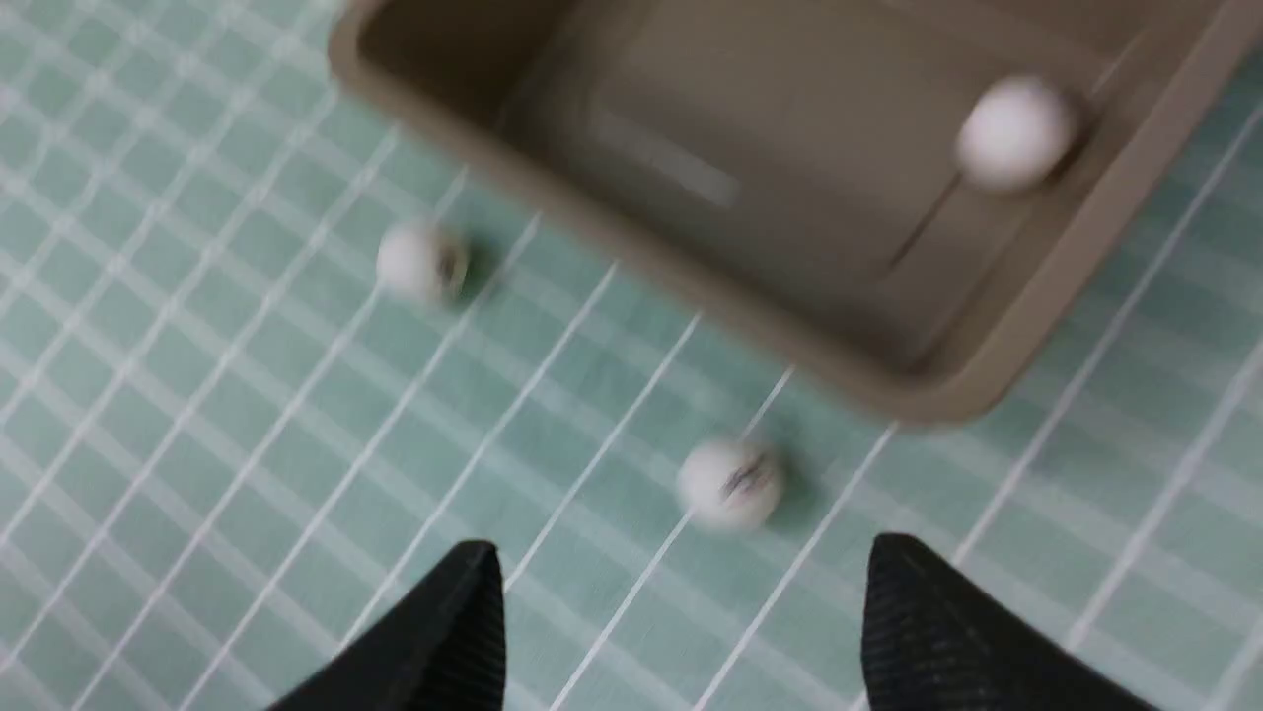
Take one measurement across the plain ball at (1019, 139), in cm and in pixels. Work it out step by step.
Actual size ≈ 4.4 cm
Opposite edges: (978, 101), (1052, 170)
Size in the image = √((1052 - 978)² + (170 - 101)²) = 101 px
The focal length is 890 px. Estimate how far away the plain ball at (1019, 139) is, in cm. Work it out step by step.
Distance from the camera = focal length × actual size / size in the image = 890 × 4.4 / 101 = 38.8 cm
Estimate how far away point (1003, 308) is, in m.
0.322
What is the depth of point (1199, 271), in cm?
38.5
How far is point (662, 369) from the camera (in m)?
0.423
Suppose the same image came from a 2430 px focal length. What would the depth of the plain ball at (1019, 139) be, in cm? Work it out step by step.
Distance from the camera = focal length × actual size / size in the image = 2430 × 4.4 / 101 = 105.9 cm
